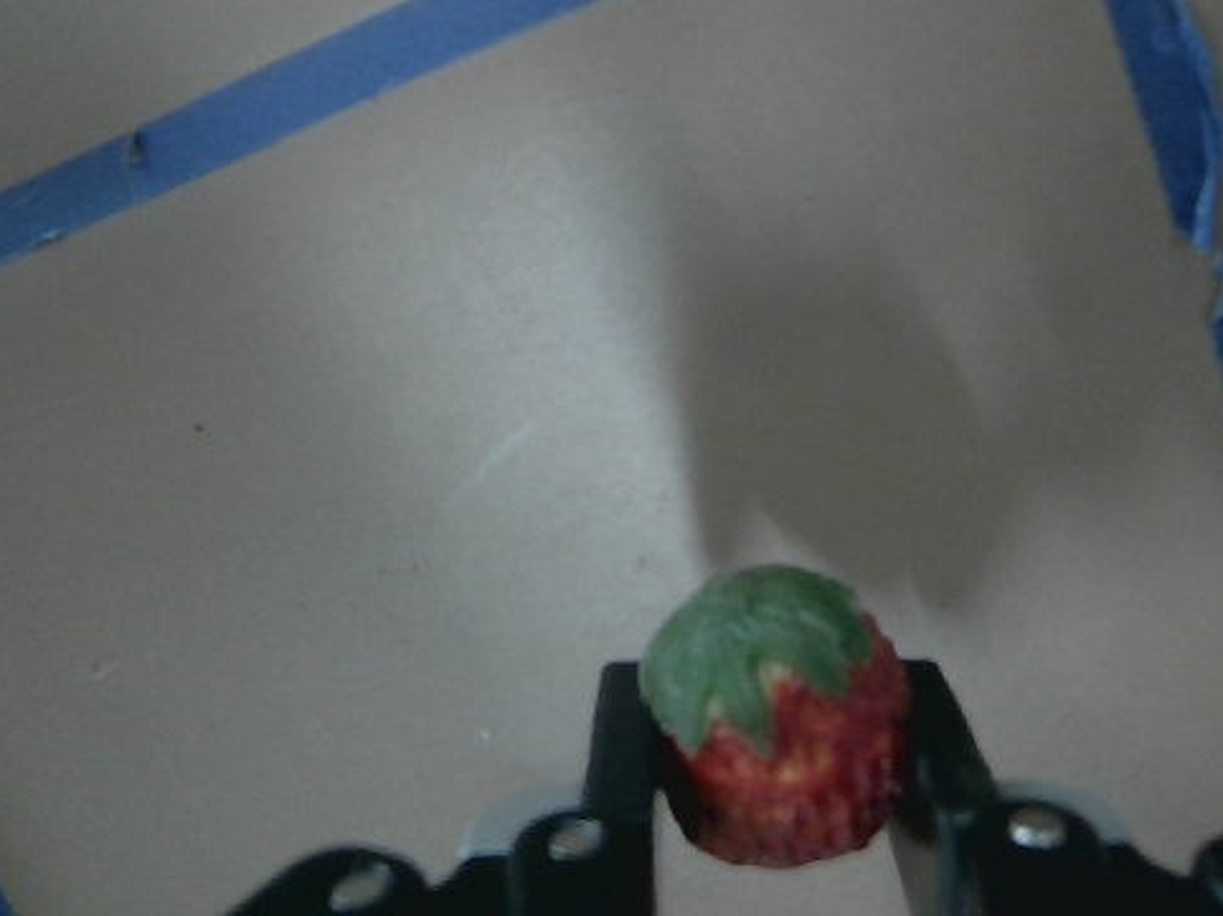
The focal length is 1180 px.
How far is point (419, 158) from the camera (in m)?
0.166
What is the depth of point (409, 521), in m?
0.183
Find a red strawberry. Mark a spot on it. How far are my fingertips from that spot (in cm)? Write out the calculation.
Where the fingertips would meet: pixel (770, 734), depth ≈ 16.0 cm
Red strawberry: pixel (775, 686), depth ≈ 12.5 cm
Ahead = object depth − fingertip depth = 12.5 − 16.0 = -3.5 cm
Right of the fingertips ≈ -0.2 cm
Down from the fingertips ≈ -1.8 cm
Distance = √(ahead² + right² + down²) = √((-3.5)² + (-0.2)² + (-1.8)²) = 3.9 cm
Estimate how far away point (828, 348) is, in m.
0.164
